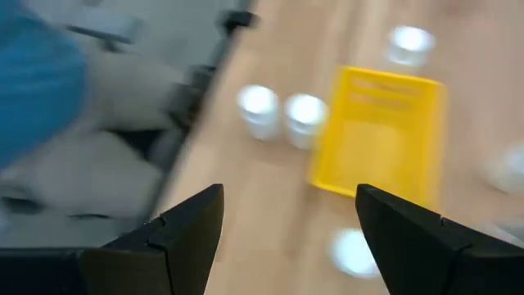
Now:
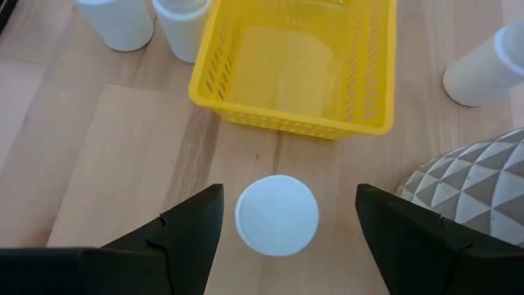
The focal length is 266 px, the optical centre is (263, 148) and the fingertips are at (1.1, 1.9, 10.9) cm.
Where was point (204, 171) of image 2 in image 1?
[304, 220]
